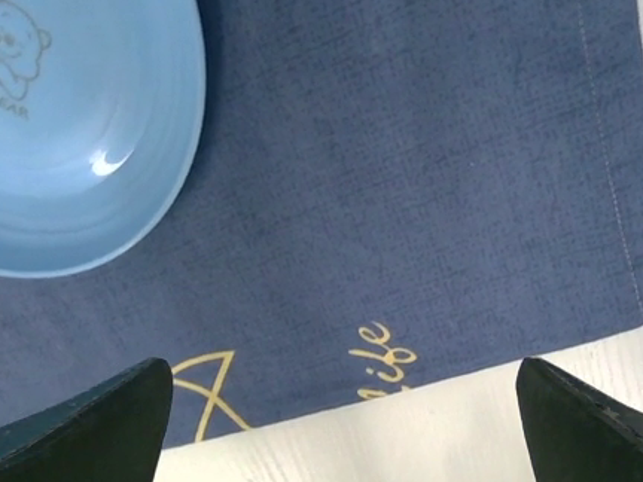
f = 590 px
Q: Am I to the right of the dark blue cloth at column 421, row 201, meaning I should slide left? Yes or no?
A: No
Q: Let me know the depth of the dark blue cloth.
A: 26.0 cm
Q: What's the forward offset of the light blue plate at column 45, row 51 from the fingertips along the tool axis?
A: 15.6 cm
